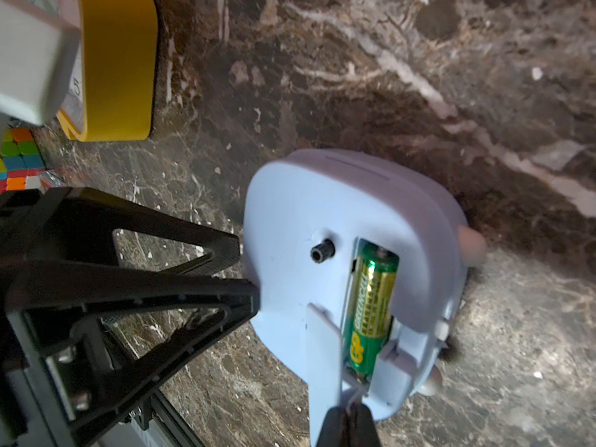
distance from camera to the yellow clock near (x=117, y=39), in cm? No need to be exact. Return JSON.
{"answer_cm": 22}
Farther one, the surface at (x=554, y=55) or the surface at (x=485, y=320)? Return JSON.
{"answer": "surface at (x=485, y=320)"}
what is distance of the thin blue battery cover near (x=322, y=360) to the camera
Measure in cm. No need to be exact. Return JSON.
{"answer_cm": 10}
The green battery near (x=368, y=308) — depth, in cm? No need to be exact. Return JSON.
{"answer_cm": 11}
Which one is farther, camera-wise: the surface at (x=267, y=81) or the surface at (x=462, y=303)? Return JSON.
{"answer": "surface at (x=267, y=81)"}
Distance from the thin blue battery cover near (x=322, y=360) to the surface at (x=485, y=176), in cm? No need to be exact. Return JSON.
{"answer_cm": 8}
